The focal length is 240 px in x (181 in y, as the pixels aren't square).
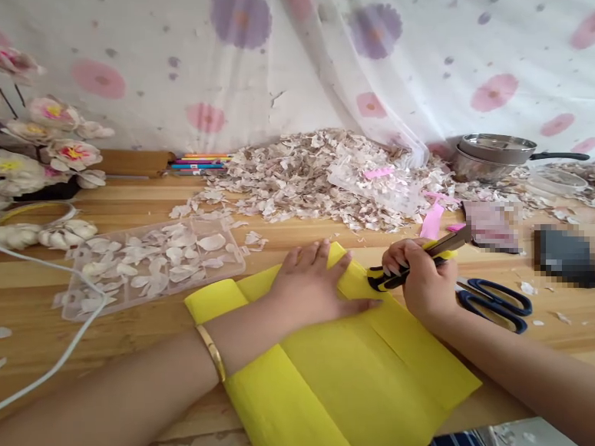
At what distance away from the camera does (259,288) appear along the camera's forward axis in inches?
12.76

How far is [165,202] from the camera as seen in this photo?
465 millimetres

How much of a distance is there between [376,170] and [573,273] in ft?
1.270

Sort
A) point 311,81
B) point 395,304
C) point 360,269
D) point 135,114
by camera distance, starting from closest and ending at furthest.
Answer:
point 395,304 < point 360,269 < point 311,81 < point 135,114

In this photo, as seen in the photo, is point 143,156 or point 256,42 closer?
point 256,42

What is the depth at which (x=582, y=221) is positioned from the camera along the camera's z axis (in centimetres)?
44.8

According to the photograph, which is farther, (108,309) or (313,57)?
(313,57)

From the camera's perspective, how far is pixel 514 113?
50.4 cm

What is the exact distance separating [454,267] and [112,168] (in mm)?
642

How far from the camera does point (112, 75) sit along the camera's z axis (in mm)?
426

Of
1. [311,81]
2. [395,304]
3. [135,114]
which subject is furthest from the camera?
[135,114]

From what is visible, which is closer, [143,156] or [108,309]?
[108,309]

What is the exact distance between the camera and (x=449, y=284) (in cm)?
23.4

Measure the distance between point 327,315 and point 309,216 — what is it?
8.79 inches

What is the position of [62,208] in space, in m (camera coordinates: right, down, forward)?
(-0.386, -0.034, 0.441)

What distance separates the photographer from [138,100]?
46.8 centimetres

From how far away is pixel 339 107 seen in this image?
481 mm

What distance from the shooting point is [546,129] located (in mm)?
549

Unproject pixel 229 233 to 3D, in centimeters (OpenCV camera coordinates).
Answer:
(-10.3, 2.0, 38.8)

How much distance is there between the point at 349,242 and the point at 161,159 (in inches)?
18.26

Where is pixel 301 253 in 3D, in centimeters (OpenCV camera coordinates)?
(0.8, 5.4, 33.2)

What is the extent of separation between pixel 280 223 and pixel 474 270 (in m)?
0.326

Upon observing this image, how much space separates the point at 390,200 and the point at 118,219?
473 mm
